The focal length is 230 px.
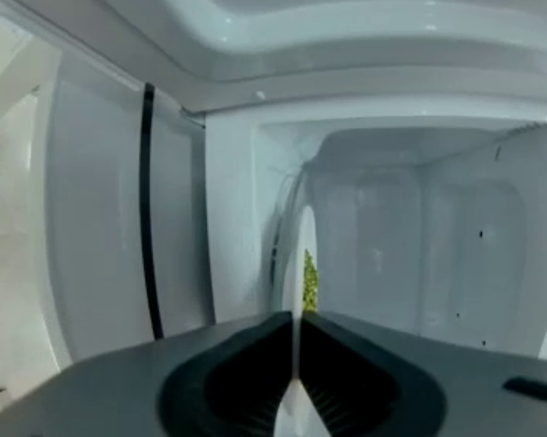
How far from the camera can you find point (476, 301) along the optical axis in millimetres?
199

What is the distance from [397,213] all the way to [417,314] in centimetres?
17.5

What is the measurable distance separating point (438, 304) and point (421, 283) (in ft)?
0.150

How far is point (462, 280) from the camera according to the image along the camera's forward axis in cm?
22.4

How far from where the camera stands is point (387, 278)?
33.1cm

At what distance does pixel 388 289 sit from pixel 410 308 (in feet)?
0.172

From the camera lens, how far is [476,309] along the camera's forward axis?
0.649 ft

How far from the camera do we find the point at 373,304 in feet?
1.130

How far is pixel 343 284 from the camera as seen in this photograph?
349 millimetres

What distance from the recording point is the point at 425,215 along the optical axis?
289 mm

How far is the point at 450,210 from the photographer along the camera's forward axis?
0.237 meters

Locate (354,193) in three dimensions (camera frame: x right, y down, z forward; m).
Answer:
(0.115, -0.034, 0.317)

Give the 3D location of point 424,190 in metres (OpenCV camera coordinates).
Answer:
(0.206, -0.036, 0.281)

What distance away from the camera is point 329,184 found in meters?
0.322

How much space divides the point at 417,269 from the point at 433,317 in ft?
0.251

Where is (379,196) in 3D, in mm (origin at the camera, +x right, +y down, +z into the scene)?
(149, -29, 309)
